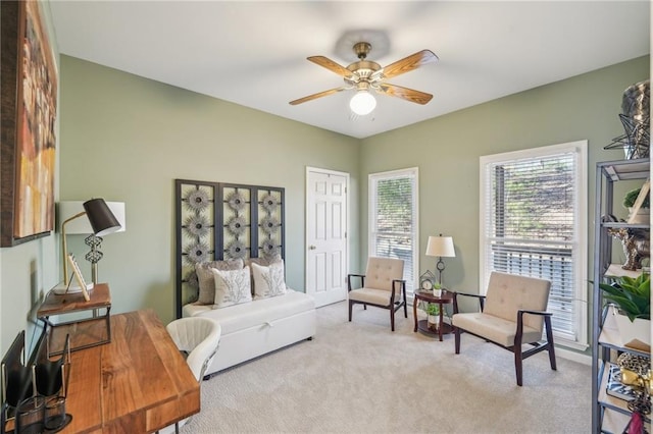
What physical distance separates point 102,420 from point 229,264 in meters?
2.44

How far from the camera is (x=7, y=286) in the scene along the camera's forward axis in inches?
40.7

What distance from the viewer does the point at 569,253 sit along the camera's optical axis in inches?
118

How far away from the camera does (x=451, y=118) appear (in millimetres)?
3928

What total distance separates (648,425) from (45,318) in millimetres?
3054

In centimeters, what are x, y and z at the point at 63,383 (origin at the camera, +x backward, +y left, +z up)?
(-103, 92, -59)

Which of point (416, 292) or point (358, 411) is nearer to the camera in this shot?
point (358, 411)

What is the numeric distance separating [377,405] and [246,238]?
2.39 meters

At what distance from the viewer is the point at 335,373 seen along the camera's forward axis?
266 centimetres

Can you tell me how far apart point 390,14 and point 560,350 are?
3.55 m

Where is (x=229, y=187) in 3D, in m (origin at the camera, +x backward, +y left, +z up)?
(-3.61, 1.20, 0.36)

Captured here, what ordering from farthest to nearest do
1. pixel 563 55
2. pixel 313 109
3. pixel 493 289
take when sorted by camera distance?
pixel 313 109, pixel 493 289, pixel 563 55

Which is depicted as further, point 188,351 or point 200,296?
point 200,296

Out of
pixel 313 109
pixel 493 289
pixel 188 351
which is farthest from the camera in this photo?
pixel 313 109

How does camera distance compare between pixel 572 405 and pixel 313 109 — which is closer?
pixel 572 405

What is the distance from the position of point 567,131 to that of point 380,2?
2417 mm

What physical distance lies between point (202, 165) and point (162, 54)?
119 cm

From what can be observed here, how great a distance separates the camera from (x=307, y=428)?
6.52 ft

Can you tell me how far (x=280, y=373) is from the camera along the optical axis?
2672mm

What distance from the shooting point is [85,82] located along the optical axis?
105 inches

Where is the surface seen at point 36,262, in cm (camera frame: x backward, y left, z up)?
(-156, 155, -24)

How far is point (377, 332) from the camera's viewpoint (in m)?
3.58

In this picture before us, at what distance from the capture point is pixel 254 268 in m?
3.41
